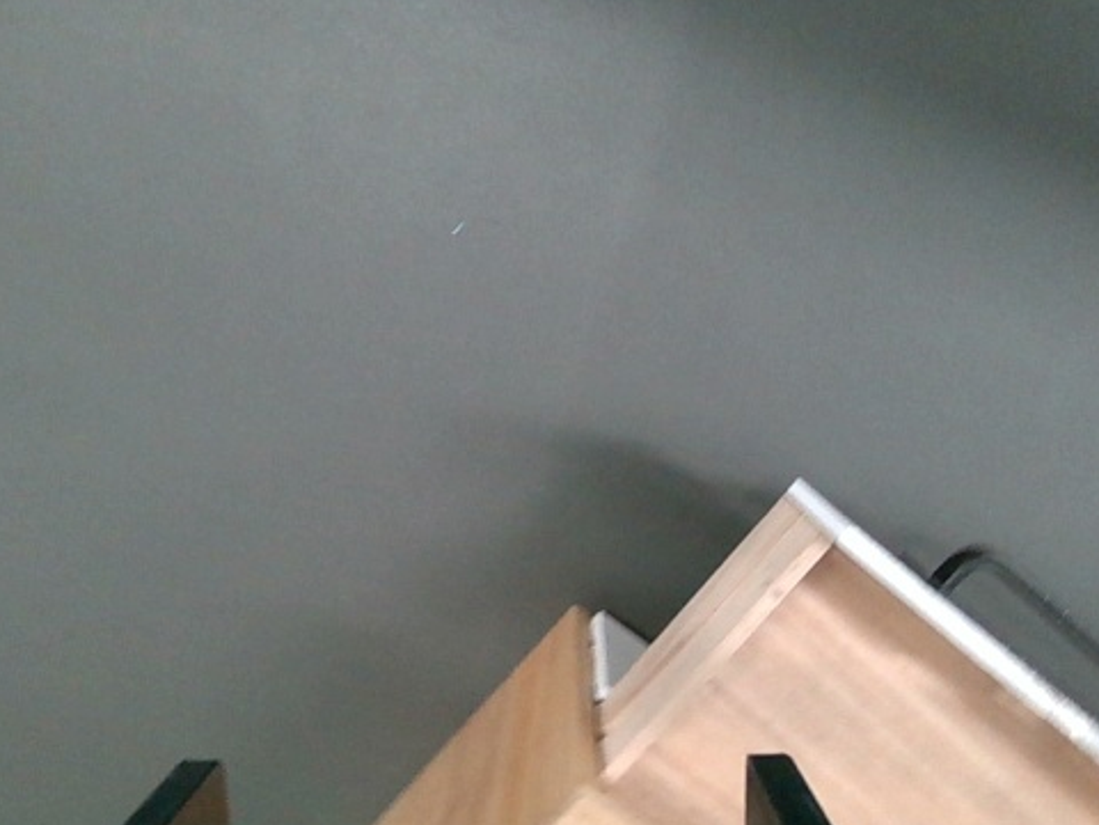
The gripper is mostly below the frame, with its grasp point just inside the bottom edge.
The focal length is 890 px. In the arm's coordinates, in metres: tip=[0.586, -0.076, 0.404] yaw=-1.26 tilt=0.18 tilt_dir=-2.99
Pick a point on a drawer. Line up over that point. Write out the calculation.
Drawer: at (930, 771)
Where the gripper would land: (548, 405)
Offset right in the picture ~ 0.217 m
Offset up in the picture ~ -0.192 m
Picture right, in the arm's axes = (cos(yaw), sin(yaw)) = (cos(-1.26), sin(-1.26)) = (0.306, -0.952)
Picture up, in the arm's axes = (-sin(yaw), cos(yaw)) = (0.952, 0.306)
Move = offset right * picture right + offset up * picture up = 0.217 * (0.306, -0.952) + (-0.192) * (0.952, 0.306) = (-0.116, -0.265) m
New position = tip + move = (0.586, -0.076) + (-0.116, -0.265) = (0.470, -0.341) m
Length of the move = sqrt((-0.116)**2 + (-0.265)**2) = 0.289 m
Lined up before the move (within 0.02 m)? 0.289 >= 0.02, so no
